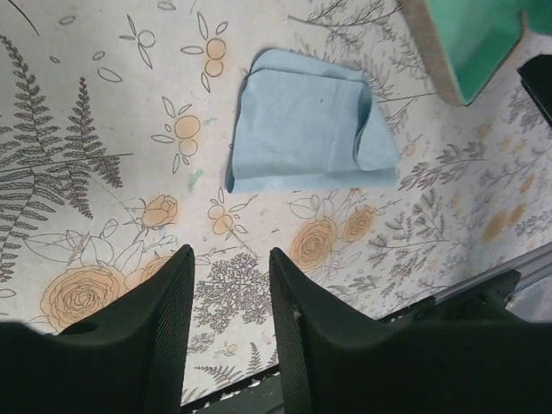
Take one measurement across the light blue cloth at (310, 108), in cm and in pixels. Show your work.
Real size ≈ 7.7 cm
Edges: (309, 57), (313, 189)
Size in the image = √((313 − 309)² + (189 − 57)²) = 132 px
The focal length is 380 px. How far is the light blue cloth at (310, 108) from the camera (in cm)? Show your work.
Distance from the camera = focal length × real size ÷ size in the image = 380 × 7.7 ÷ 132 = 22.2 cm
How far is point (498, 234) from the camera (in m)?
0.416
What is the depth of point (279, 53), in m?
0.186
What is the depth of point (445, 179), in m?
0.311
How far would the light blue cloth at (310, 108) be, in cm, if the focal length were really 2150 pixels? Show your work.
Distance from the camera = focal length × real size ÷ size in the image = 2150 × 7.7 ÷ 132 = 125.4 cm
